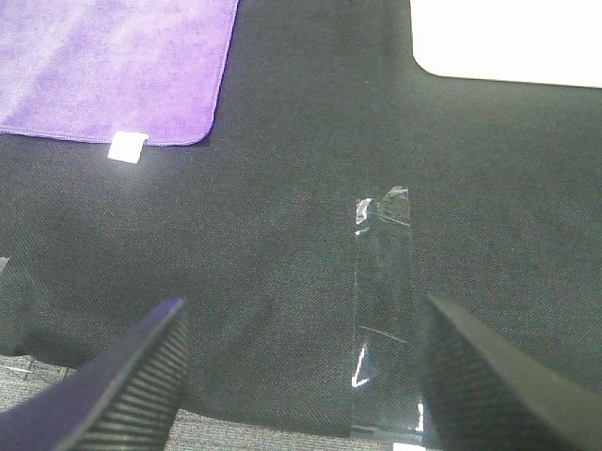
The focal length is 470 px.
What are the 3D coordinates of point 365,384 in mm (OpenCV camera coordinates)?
(42, 115, 311)

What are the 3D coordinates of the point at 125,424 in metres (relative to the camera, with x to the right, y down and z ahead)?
(-0.031, 0.038, 0.084)

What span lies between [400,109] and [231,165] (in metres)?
0.168

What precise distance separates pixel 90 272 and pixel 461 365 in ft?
1.035

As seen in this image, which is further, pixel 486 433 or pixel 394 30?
pixel 394 30

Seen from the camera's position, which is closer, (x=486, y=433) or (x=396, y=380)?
(x=486, y=433)

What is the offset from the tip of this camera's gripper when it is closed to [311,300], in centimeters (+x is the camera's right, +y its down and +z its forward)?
(0.8, 3.5, 22.1)

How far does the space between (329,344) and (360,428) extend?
0.055m

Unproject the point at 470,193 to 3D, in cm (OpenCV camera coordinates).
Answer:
(14.1, -1.4, 39.4)

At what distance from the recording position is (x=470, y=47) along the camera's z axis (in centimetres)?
49.2

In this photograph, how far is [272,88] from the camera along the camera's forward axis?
458 mm

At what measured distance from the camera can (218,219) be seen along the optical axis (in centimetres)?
37.7

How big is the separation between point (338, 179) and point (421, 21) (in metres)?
0.236

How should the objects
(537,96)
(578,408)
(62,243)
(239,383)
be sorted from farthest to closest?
(537,96) > (62,243) > (239,383) > (578,408)

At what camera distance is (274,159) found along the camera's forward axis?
0.411m

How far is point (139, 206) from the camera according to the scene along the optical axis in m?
0.383

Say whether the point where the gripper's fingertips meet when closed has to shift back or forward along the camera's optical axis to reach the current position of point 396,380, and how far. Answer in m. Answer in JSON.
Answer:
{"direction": "forward", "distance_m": 0.192}

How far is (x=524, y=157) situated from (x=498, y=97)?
0.074 m

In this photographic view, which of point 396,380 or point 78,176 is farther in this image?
point 78,176

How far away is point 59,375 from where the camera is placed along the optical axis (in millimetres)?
316

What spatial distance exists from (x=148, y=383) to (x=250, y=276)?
257 millimetres

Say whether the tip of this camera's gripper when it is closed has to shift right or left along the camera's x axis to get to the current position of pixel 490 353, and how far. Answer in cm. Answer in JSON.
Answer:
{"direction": "right", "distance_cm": 3.5}

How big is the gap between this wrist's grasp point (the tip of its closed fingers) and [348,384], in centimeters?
21.0

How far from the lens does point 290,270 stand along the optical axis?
354 millimetres

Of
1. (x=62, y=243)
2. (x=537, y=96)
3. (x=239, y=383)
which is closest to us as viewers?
(x=239, y=383)

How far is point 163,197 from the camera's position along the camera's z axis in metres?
0.388

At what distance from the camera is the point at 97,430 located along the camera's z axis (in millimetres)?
72
